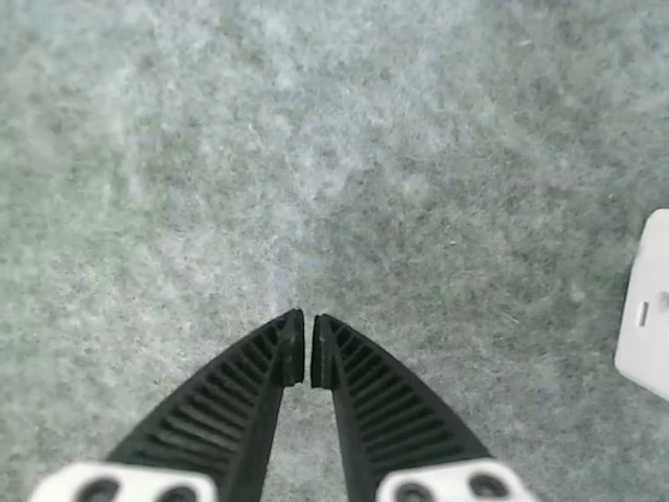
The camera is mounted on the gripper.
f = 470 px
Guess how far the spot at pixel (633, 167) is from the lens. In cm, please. Looks like 13.6 centimetres.
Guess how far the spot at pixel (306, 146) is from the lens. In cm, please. Looks like 13.6 centimetres.
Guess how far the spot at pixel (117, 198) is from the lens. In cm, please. Looks like 13.8 centimetres.
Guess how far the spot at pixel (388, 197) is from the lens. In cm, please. Looks like 13.8 centimetres.
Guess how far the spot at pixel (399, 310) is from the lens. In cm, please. Looks like 14.2 centimetres.
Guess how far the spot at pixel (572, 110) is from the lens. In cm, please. Looks like 13.4 centimetres.
